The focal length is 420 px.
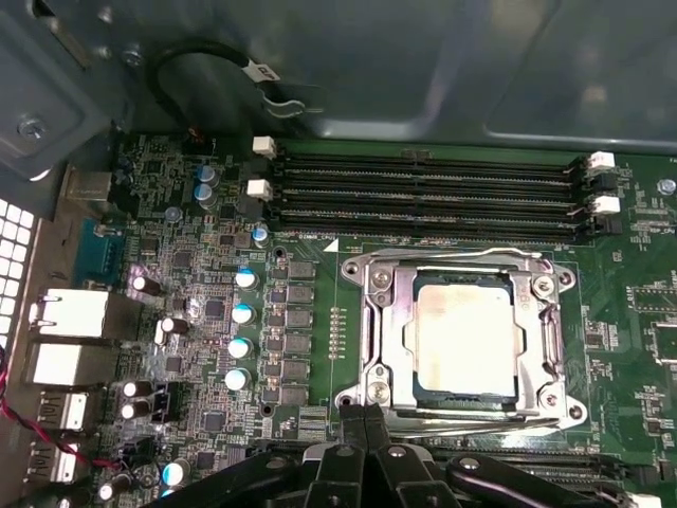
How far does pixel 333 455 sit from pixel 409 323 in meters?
0.077

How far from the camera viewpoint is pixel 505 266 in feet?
0.593

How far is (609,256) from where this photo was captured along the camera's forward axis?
187 millimetres

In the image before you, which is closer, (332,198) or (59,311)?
(59,311)

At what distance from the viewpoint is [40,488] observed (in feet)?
0.498

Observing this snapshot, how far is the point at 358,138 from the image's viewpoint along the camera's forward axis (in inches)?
7.94

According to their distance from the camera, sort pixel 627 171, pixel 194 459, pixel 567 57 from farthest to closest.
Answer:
pixel 627 171
pixel 194 459
pixel 567 57

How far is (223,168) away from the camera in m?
0.196

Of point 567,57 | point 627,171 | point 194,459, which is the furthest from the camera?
point 627,171

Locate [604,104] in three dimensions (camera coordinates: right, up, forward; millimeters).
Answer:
(109, 63, 169)

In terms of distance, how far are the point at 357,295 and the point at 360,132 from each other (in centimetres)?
7.8

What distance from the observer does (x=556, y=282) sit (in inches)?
7.02

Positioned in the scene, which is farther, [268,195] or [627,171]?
[627,171]

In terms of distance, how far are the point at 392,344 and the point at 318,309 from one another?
0.034 meters

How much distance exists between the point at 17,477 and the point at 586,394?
218 mm

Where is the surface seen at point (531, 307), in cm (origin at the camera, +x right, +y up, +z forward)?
(8.1, -2.0, 17.4)

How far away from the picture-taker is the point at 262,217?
0.172m

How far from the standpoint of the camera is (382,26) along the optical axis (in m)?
0.137

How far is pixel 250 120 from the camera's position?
189mm

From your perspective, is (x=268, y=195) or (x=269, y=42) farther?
(x=268, y=195)

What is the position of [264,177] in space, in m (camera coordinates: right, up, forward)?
(-0.031, 0.035, 0.181)

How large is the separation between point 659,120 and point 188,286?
0.214 metres

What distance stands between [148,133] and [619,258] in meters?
0.226
